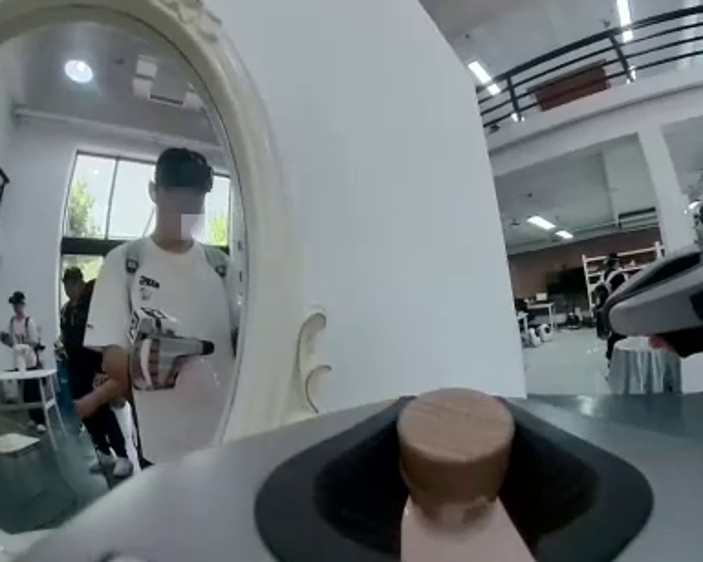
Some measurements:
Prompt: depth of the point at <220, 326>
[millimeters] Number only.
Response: 300

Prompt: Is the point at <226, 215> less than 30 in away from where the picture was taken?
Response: Yes.

